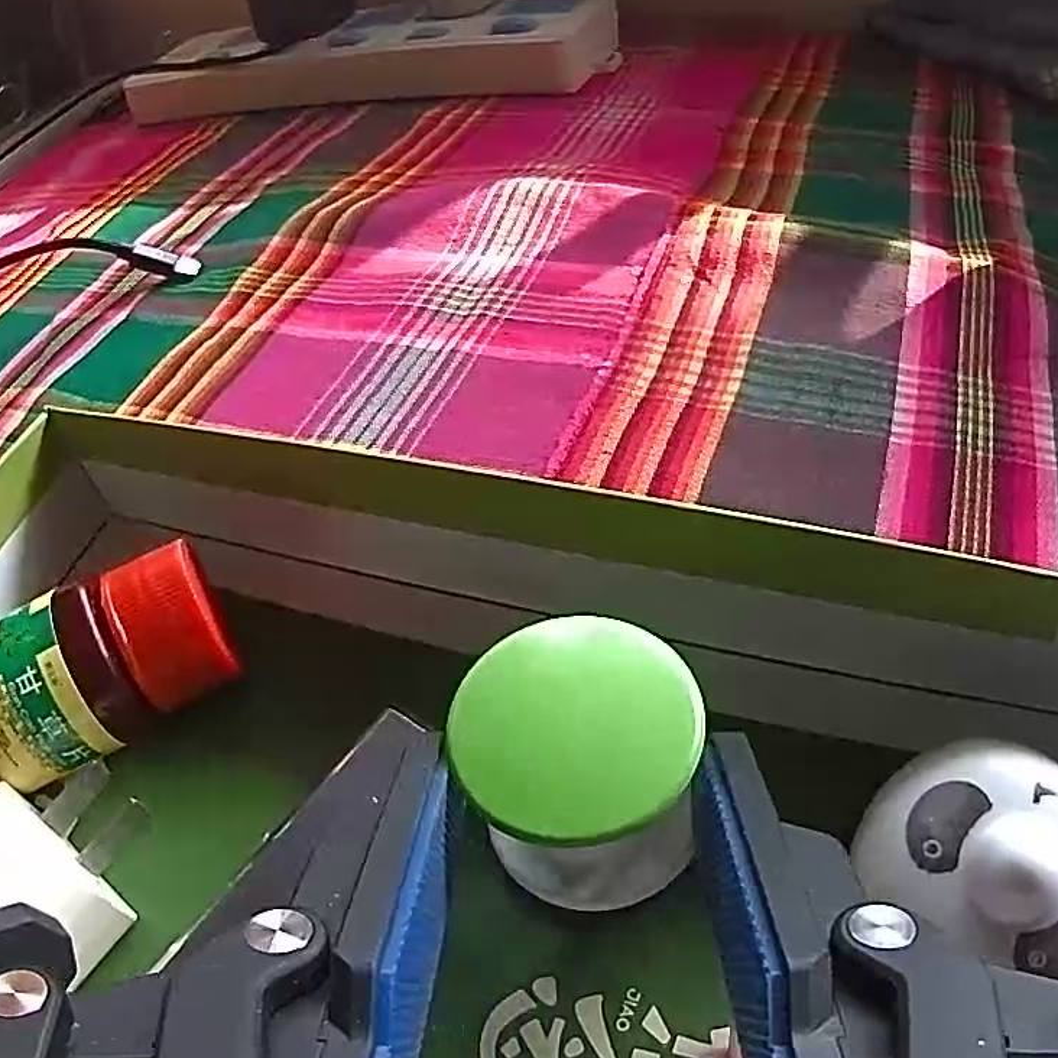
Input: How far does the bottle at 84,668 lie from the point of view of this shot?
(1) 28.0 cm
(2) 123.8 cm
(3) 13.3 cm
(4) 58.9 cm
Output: (3) 13.3 cm
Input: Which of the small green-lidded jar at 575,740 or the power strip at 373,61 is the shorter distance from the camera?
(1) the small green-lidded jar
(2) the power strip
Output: (1) the small green-lidded jar
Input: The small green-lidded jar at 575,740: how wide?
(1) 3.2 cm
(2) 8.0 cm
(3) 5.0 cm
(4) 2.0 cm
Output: (1) 3.2 cm
